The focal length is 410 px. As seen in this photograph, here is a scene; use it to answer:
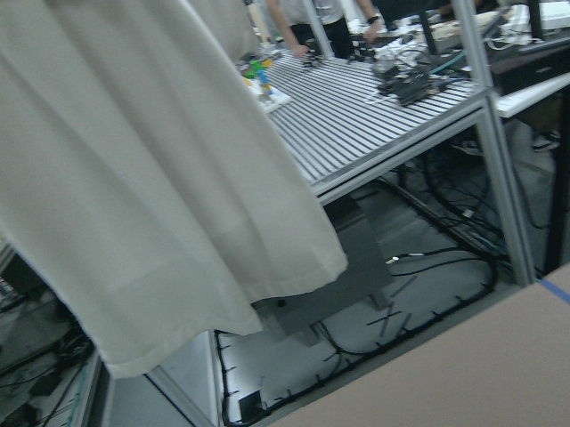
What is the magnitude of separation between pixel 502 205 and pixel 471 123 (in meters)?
0.279

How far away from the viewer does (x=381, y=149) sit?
3.291 ft

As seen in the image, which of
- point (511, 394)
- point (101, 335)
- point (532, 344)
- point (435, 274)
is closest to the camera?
point (511, 394)

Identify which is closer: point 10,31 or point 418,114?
point 10,31

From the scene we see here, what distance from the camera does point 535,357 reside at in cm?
41.5

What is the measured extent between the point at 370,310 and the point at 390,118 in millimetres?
805

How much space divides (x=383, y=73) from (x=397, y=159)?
1.610 ft

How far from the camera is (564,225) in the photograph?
1250mm

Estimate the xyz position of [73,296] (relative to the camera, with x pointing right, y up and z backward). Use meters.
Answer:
(-0.341, -0.132, -0.666)

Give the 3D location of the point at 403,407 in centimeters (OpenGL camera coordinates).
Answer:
(12.5, -20.4, -43.6)

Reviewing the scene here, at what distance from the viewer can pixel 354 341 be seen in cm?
153.7

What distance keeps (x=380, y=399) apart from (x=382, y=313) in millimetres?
1168

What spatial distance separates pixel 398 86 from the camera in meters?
1.221

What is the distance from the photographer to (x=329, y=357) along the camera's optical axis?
1.521 m

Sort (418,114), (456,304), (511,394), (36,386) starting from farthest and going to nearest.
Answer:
(36,386), (456,304), (418,114), (511,394)

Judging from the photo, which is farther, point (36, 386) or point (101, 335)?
point (36, 386)

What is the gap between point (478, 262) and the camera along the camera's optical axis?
156.7 centimetres

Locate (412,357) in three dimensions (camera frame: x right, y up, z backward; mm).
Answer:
(149, -166, -481)

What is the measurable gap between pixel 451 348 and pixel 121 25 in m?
0.568

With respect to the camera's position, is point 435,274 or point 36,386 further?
point 36,386

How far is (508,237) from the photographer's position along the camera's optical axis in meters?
1.206

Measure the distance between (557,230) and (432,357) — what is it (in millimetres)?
1043

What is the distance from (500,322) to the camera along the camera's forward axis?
1.530 feet
